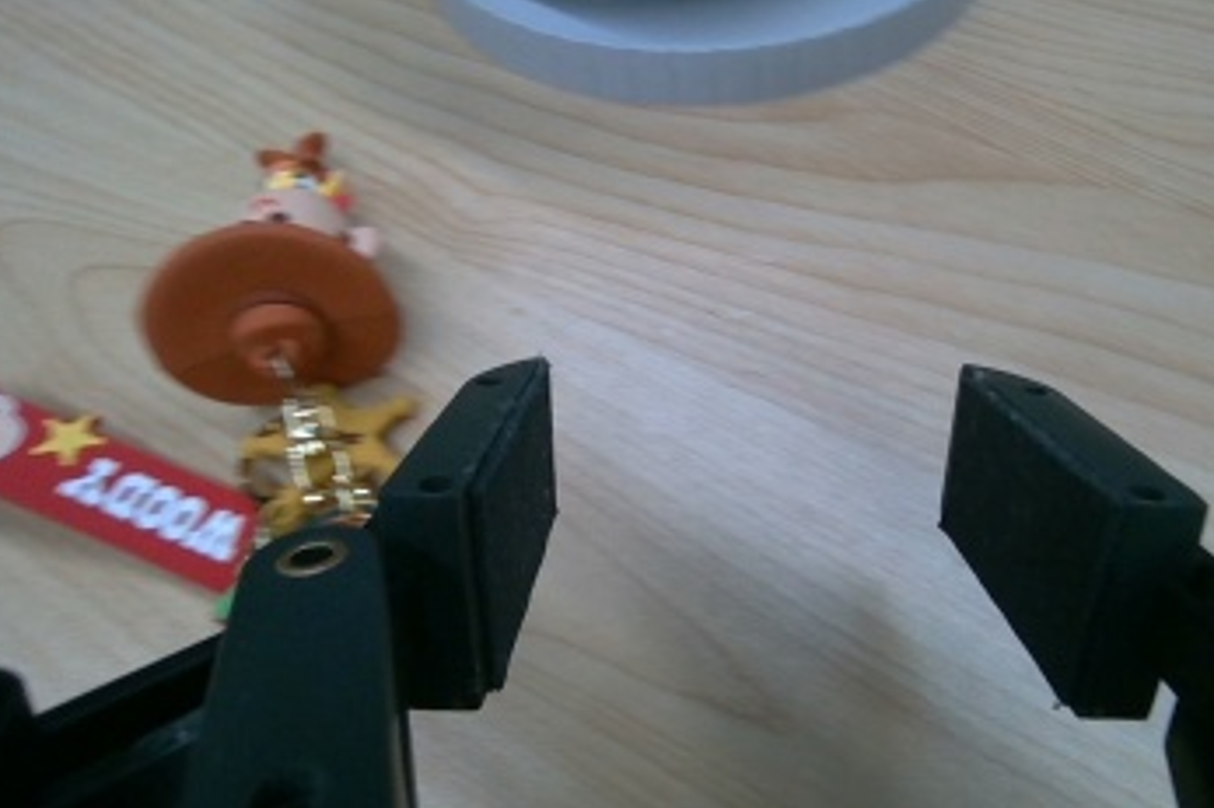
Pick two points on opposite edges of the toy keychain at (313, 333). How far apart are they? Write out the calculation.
True size ≈ 4.0 cm
Opposite edges: (205, 394), (391, 290)
Size in pixels = √((391 - 205)² + (394 - 290)²) = 213 px
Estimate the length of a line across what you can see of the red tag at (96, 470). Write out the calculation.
True size ≈ 1.6 cm
Opposite edges: (73, 525), (111, 438)
Size in pixels = √((111 - 73)² + (525 - 438)²) = 95 px
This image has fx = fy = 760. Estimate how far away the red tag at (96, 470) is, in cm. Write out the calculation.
Distance from the camera = focal length · true size / size in pixels = 760 · 1.6 / 95 = 12.8 cm
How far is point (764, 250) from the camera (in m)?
0.16
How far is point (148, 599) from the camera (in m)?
0.13
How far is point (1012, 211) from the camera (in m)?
0.17
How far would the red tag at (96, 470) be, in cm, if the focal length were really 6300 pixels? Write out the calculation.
Distance from the camera = focal length · true size / size in pixels = 6300 · 1.6 / 95 = 106.1 cm
